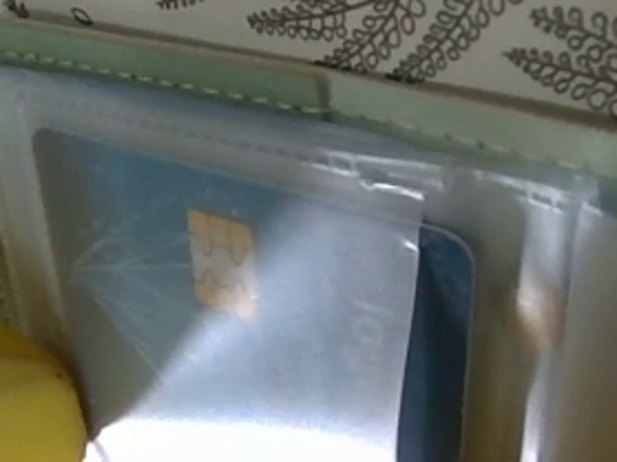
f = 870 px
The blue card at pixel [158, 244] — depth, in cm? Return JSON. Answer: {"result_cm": 9.5}
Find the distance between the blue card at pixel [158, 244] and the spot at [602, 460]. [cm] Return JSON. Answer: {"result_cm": 5.1}
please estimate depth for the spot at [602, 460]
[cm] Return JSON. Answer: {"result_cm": 7.2}
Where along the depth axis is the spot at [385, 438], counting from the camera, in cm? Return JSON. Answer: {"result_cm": 8.7}
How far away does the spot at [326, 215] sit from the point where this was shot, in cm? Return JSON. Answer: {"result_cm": 8.0}
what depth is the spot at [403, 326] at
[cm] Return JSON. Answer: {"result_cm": 8.0}
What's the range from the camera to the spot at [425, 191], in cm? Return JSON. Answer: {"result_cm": 7.3}
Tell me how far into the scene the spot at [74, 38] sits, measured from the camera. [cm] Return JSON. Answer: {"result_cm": 9.6}
